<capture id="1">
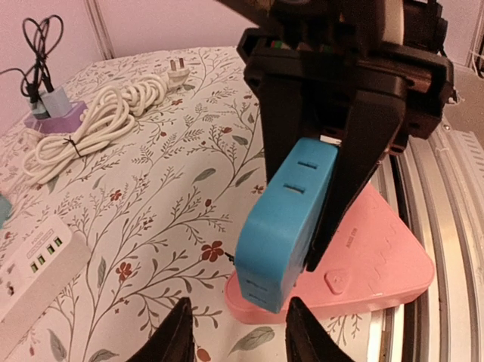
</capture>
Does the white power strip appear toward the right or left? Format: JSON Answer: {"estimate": "left"}
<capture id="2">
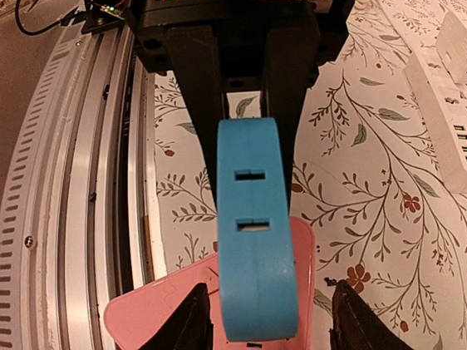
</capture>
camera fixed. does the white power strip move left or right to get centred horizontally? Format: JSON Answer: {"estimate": "left"}
